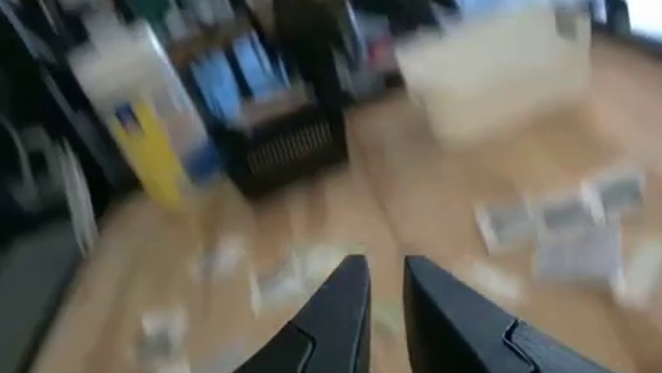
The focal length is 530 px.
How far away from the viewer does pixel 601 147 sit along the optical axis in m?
0.47

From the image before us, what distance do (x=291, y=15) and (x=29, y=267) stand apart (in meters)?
0.48

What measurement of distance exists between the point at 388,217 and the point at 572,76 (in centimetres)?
25.1

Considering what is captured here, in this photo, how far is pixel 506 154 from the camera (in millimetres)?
518

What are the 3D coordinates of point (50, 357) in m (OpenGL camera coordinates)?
(-0.269, -0.165, -0.510)

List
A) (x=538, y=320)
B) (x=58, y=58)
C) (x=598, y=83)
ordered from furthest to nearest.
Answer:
(x=58, y=58) > (x=598, y=83) > (x=538, y=320)

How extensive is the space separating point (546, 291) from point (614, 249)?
60mm

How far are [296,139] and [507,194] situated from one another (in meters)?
0.27

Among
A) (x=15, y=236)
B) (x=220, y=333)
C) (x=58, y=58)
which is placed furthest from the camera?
(x=15, y=236)

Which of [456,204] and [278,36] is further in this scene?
[278,36]

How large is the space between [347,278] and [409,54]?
1.880 feet

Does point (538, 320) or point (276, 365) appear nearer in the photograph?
point (276, 365)

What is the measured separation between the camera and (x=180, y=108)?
0.64m

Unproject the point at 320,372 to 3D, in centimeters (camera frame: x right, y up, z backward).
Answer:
(-0.1, -2.2, -6.1)

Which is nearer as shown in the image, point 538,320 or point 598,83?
point 538,320

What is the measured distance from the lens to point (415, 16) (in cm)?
46.0

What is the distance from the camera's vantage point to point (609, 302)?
0.34m

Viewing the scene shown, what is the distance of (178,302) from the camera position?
1.672ft

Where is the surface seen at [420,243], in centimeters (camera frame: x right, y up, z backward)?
(7.8, -4.9, -45.3)

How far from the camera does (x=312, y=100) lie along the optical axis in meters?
0.67

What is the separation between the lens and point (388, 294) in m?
0.42

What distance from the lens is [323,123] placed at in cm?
63.5

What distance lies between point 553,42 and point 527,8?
52mm
